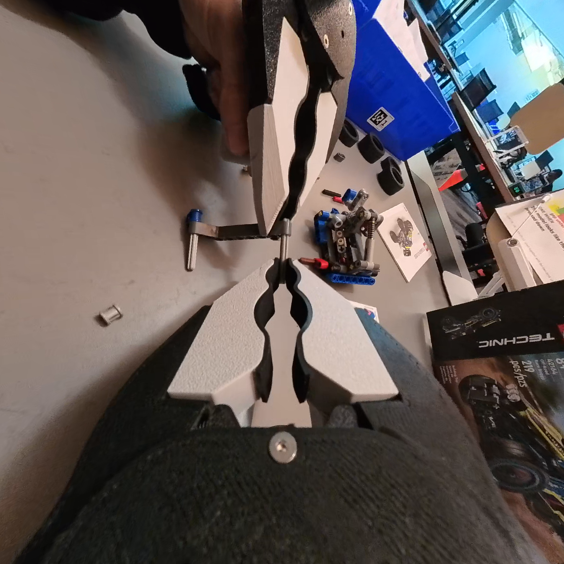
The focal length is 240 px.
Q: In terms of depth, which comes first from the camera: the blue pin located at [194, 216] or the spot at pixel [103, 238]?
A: The spot at pixel [103, 238], it seems.
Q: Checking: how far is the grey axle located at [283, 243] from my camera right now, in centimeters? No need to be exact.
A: About 14 cm from the camera.
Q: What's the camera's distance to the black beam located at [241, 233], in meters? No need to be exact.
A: The black beam located at [241, 233] sits about 0.16 m away.
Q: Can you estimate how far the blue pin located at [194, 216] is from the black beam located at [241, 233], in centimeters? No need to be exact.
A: It comes to 3 cm.
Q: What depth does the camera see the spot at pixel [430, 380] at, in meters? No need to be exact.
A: 0.07 m or so.
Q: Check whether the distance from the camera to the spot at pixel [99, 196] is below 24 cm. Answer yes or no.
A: Yes.
